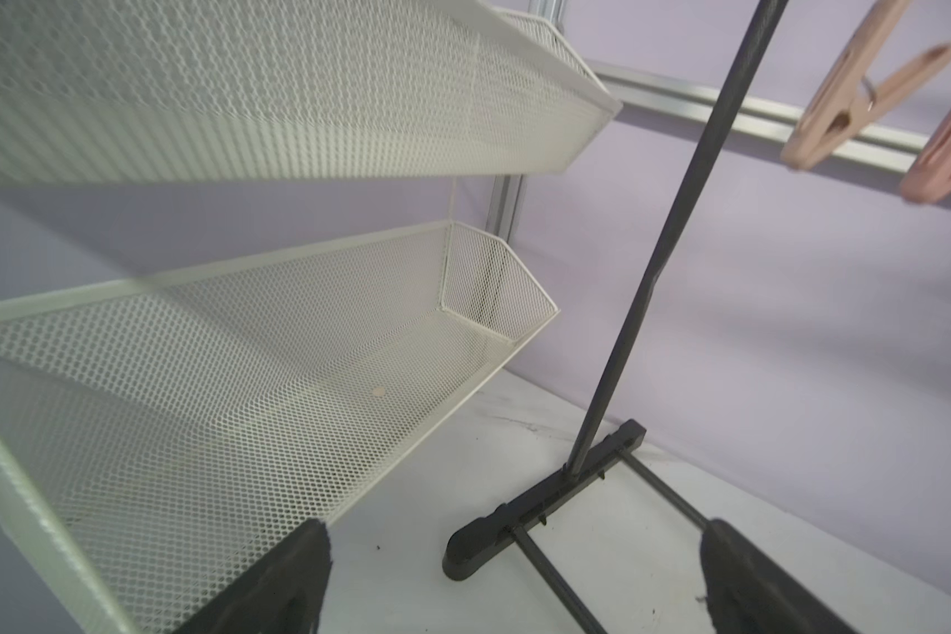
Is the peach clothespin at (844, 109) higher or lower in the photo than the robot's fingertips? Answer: higher
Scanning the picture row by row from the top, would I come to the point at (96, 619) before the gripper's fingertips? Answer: no
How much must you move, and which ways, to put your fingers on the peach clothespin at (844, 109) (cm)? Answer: 13.7 right / 9.4 up / 11.7 forward
